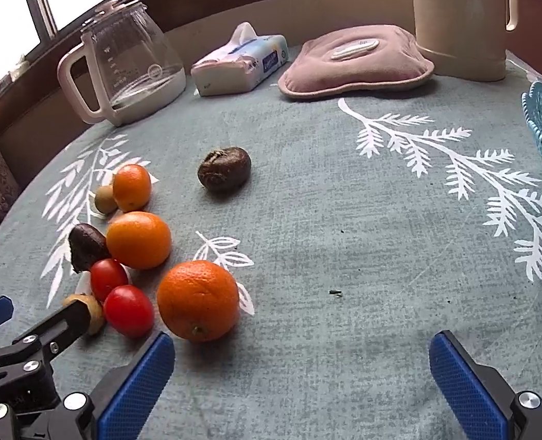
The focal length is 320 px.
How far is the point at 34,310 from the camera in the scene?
201 mm

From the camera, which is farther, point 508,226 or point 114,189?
point 114,189

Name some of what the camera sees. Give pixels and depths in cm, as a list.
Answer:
- dimpled orange mandarin (198, 300): 13.0 cm

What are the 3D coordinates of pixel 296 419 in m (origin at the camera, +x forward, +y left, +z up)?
(0.106, -0.009, -0.078)

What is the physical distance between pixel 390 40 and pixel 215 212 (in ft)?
0.912

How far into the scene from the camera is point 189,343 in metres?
0.148

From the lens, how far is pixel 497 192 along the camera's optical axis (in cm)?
16.3

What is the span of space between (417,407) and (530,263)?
0.097 meters

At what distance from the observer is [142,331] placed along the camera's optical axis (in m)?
0.154

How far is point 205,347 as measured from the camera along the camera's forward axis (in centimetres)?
14.4

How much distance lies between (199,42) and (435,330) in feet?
2.124

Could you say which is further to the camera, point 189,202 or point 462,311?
point 189,202

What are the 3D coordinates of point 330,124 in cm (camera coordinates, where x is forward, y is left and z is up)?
(26.3, -5.0, 8.4)

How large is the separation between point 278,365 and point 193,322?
0.042 metres

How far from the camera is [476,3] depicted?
0.233 meters

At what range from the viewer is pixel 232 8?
51.2 cm

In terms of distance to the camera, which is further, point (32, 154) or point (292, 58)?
point (32, 154)

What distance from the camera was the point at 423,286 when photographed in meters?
0.135
